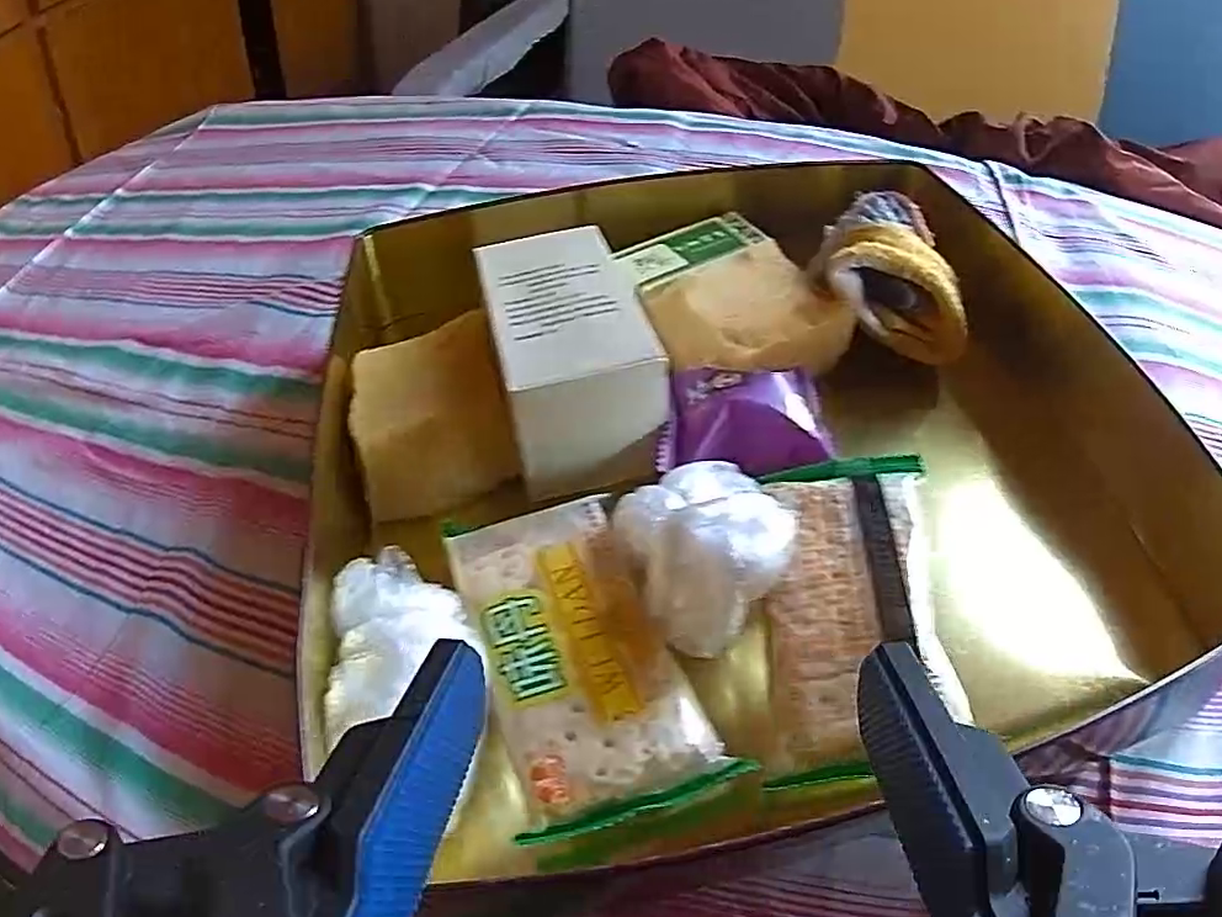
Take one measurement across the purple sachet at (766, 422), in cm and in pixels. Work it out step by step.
Real size ≈ 5.2 cm
Endpoints: (668, 421), (822, 424)
Size in pixels = √((822 - 668)² + (424 - 421)²) = 154 px
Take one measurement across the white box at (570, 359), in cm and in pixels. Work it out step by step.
Real size ≈ 5.0 cm
Endpoints: (503, 375), (658, 340)
Size in pixels = √((658 - 503)² + (375 - 340)²) = 159 px
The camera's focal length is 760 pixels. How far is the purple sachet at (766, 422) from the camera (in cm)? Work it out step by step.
Depth = focal length × real size / size in pixels = 760 × 5.2 / 154 = 25.7 cm
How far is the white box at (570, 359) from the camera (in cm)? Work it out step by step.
Depth = focal length × real size / size in pixels = 760 × 5.0 / 159 = 23.9 cm
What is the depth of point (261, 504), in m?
0.26
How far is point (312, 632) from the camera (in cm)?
16.9
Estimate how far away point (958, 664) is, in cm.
21.8
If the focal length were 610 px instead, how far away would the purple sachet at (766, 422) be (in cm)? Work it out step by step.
Depth = focal length × real size / size in pixels = 610 × 5.2 / 154 = 20.6 cm
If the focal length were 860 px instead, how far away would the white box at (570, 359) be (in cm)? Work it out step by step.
Depth = focal length × real size / size in pixels = 860 × 5.0 / 159 = 27.0 cm
